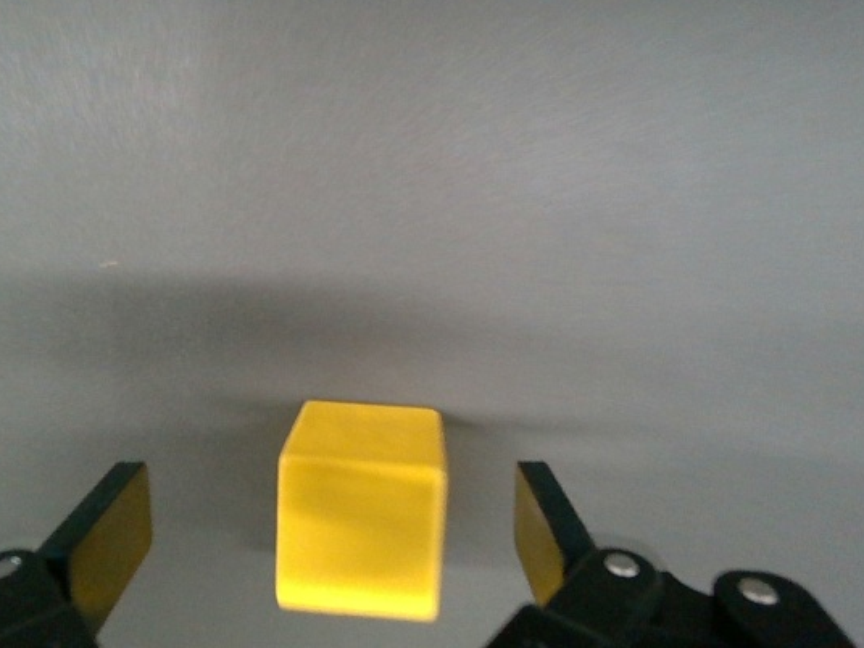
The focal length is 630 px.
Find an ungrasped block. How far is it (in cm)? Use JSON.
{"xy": [361, 469], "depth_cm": 17.3}
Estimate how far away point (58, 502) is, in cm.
23.3
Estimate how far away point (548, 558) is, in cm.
12.0
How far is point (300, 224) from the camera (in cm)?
21.6
